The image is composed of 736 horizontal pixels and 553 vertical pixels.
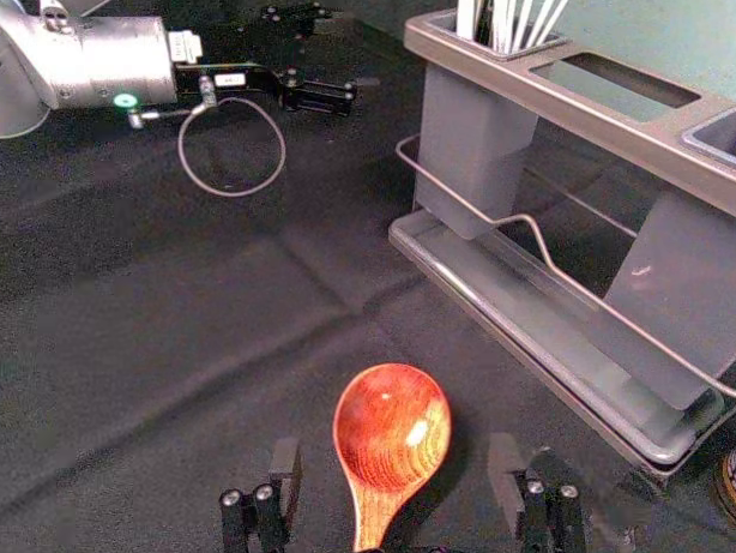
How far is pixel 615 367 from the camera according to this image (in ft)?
0.944

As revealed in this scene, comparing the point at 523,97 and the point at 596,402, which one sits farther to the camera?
the point at 596,402

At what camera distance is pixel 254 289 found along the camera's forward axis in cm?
34.8

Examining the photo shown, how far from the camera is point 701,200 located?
181 millimetres

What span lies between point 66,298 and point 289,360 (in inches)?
6.96

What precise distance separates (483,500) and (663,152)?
0.601ft

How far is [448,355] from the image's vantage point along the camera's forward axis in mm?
307

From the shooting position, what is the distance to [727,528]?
0.767 feet

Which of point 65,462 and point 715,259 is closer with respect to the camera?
point 715,259

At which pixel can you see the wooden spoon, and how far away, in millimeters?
(393, 426), 258 millimeters

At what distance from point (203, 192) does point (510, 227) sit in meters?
0.270

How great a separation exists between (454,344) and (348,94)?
0.640 ft

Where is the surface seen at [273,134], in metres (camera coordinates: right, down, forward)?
(-0.099, -0.148, 0.493)

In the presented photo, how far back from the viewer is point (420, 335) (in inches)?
12.56

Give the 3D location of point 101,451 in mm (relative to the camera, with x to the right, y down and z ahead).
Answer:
(-150, 99, 261)

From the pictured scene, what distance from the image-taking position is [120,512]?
23.9cm

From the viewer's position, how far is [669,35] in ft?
2.176
